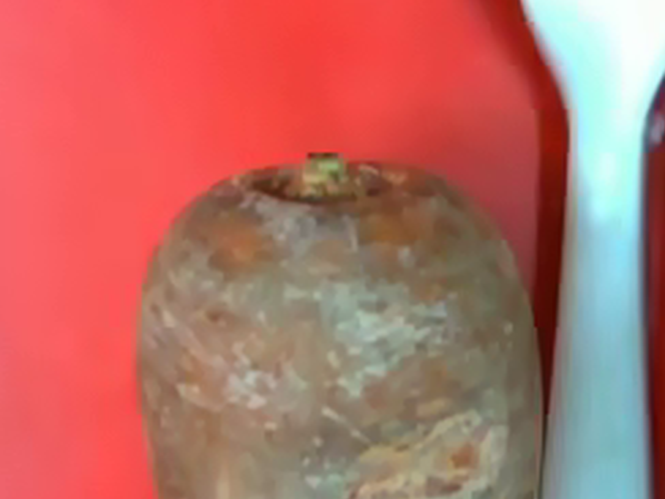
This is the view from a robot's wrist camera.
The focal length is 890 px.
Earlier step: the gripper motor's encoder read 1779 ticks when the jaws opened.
Report the point-to-point distance between the white spoon at pixel (611, 214) and the orange-brown carrot-like stick at pixel (339, 404). In cm, please. Roughly 8.5 cm in a straight line.
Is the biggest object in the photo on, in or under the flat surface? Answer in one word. On
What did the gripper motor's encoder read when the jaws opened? 1779 ticks
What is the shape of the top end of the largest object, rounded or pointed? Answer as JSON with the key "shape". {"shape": "rounded"}
Tell me which of the orange-brown carrot-like stick at pixel (339, 404) and the point at (25, 178) is more distant from the lens. The point at (25, 178), by depth.
I want to know how far the white spoon at pixel (611, 214) is from the camera. In cm, please. The depth is 13.4 cm.
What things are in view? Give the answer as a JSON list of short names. ["brown carrot-like vegetable", "white utensil", "red surface"]
the depth at the point at (396, 137) (cm)? The camera is 13.6 cm from the point at (396, 137).
